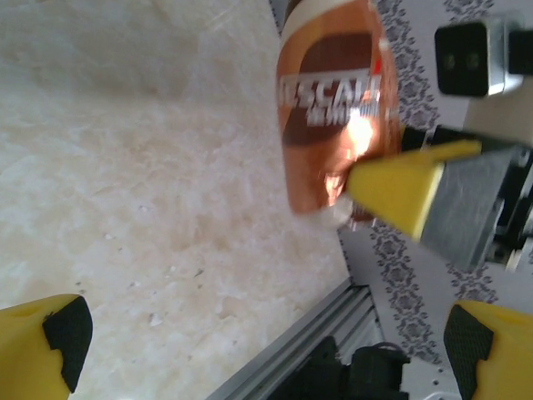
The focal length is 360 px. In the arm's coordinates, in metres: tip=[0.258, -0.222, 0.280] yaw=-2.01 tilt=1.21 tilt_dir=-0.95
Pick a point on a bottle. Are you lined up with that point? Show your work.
Bottle: pixel (330, 108)
Going straight down, the gripper lands: left of the image
Error right in the image ≈ 0.035 m
Error up in the image ≈ 0.090 m
Image right, in the arm's axes = (cos(yaw), sin(yaw)) = (cos(-2.01), sin(-2.01)) = (-0.425, -0.905)
Image up, in the arm's axes = (-sin(yaw), cos(yaw)) = (0.905, -0.425)
Move = error right × image right + error up × image up = 0.035 × (-0.425, -0.905) + 0.090 × (0.905, -0.425) = (0.067, -0.070) m
Goal = tip + move = (0.258, -0.222) + (0.067, -0.070) = (0.325, -0.292) m
Distance to move = √(0.067² + (-0.070)²) = 0.097 m
Lined up (within 0.02 m)? 0.097 ≥ 0.02, so no
